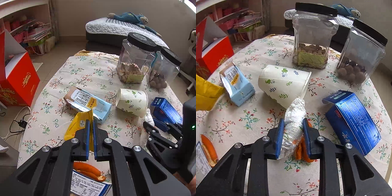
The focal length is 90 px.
How far does the surface at (95,135) lie from the point of view of this shot?

8.8 cm

I want to know how far the jars near (135,60) is from the camera.

24.2 cm

does the surface at (123,86) sit closer to the lens than the surface at (64,97) does

Nope

How far is the jars near (135,60) from the surface at (102,28)?

36.2 cm

please estimate depth for the surface at (56,108)

24.3 cm

